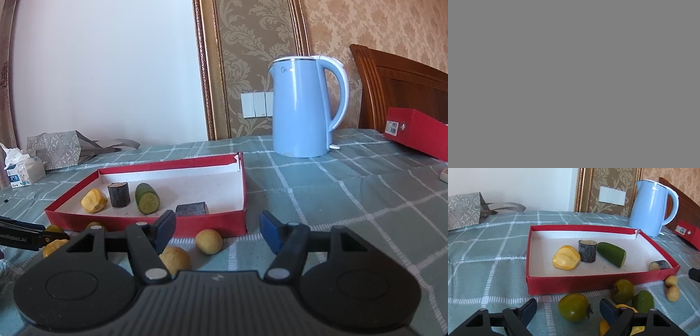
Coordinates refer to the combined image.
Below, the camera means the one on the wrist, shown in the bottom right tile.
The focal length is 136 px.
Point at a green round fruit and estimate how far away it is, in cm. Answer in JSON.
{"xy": [574, 307], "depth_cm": 14.4}
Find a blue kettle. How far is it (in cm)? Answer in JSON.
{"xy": [651, 207], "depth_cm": 43.6}
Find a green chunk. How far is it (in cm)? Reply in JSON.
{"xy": [642, 302], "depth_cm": 15.4}
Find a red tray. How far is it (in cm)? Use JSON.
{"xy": [588, 283], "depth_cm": 18.8}
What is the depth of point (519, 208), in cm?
51.9
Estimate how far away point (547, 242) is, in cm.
31.2
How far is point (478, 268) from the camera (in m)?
0.213
